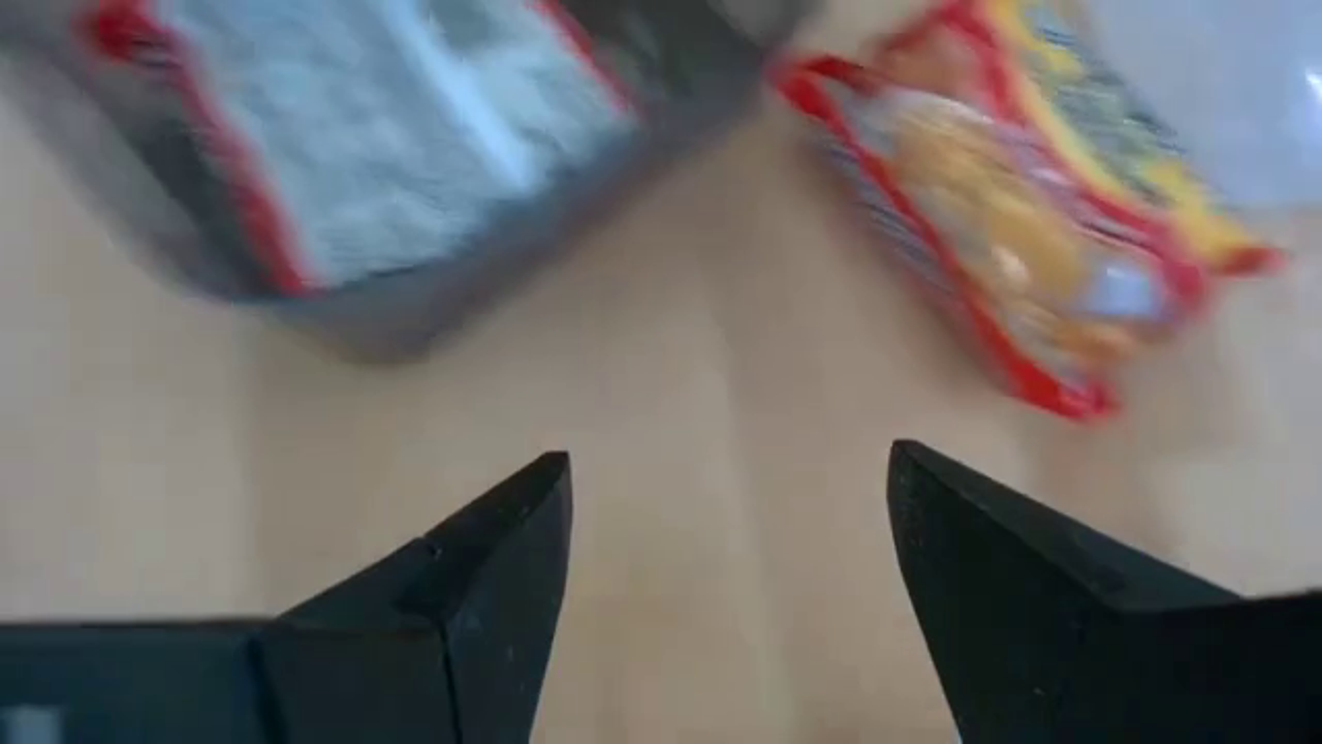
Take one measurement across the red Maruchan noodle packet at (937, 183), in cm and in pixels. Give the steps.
True size ≈ 13.9 cm
Endpoints: (794, 65), (1140, 350)
Apparent size = sqrt((1140 - 794)^2 + (350 - 65)^2) = 448 px
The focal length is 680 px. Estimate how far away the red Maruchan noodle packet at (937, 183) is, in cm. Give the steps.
Depth = focal length * true size / apparent size = 680 * 13.9 / 448 = 21.1 cm
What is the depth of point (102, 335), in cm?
18.6
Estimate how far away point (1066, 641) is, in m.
0.07
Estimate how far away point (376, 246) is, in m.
0.17
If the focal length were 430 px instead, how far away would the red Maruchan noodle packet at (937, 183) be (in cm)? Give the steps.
Depth = focal length * true size / apparent size = 430 * 13.9 / 448 = 13.3 cm
